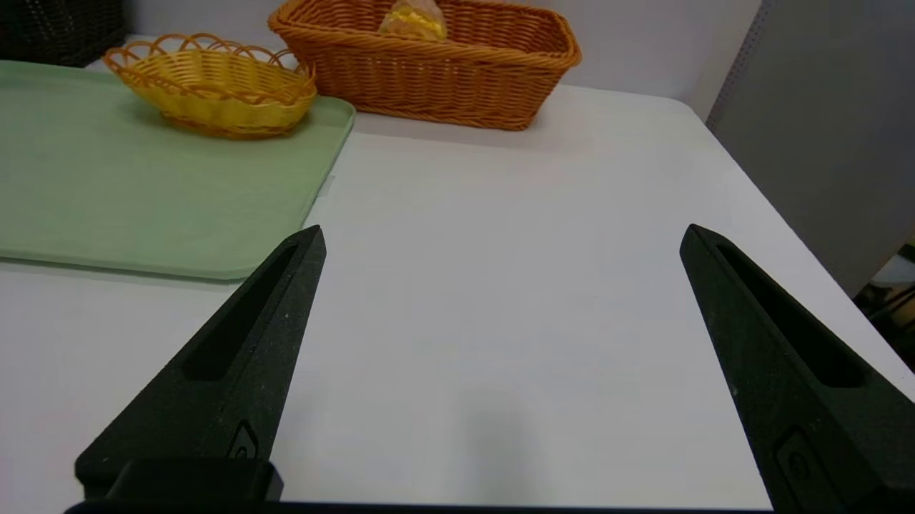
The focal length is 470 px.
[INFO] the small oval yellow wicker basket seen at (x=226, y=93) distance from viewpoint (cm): 35.4
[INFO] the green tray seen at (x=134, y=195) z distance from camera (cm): 33.4
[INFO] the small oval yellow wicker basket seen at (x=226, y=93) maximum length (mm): 167
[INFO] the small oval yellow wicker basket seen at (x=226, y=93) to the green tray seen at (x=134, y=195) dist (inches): 4.0
